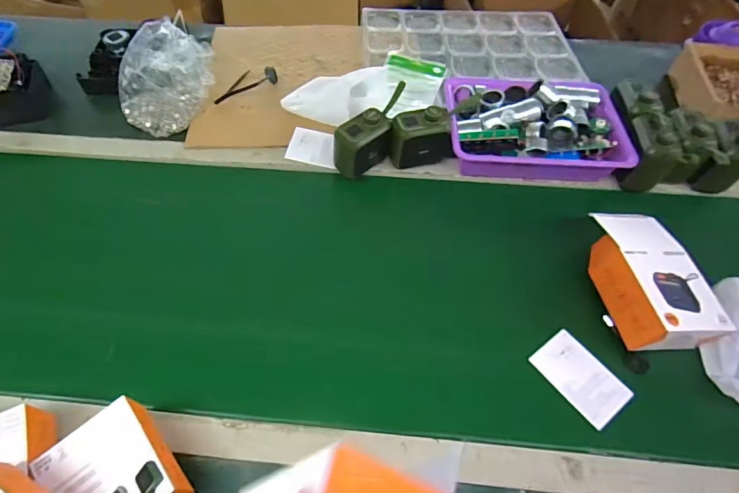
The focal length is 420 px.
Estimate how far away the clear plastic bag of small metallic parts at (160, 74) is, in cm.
80.5
